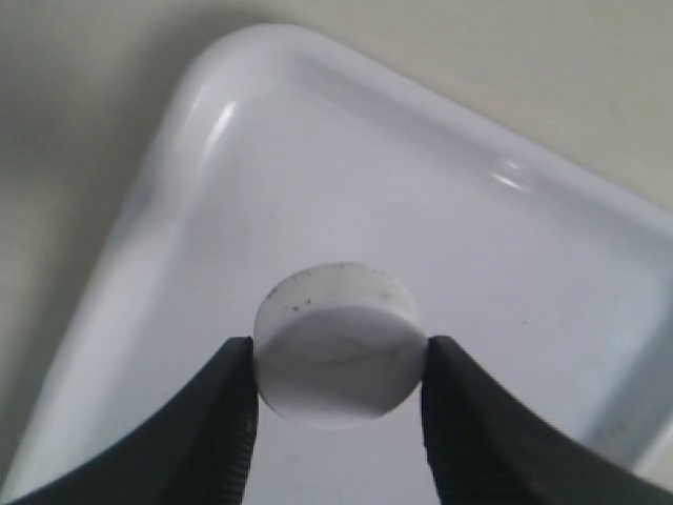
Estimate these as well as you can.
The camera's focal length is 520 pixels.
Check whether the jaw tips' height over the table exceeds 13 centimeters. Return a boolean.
False.
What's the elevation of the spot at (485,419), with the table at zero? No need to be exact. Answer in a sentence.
Relative to the table, the height of the spot at (485,419) is 9 centimeters.
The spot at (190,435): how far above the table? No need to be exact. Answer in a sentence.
Relative to the table, the height of the spot at (190,435) is 10 centimeters.
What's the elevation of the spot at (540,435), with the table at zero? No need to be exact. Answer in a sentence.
Relative to the table, the height of the spot at (540,435) is 10 centimeters.
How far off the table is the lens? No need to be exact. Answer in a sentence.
The camera is 17 centimeters above the table.
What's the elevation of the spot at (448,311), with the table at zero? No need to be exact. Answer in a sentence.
Relative to the table, the height of the spot at (448,311) is 0 centimeters.
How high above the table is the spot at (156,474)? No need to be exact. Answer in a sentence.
Relative to the table, the height of the spot at (156,474) is 11 centimeters.
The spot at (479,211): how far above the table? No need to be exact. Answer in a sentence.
Measured up from the table, the spot at (479,211) is at 0 centimeters.
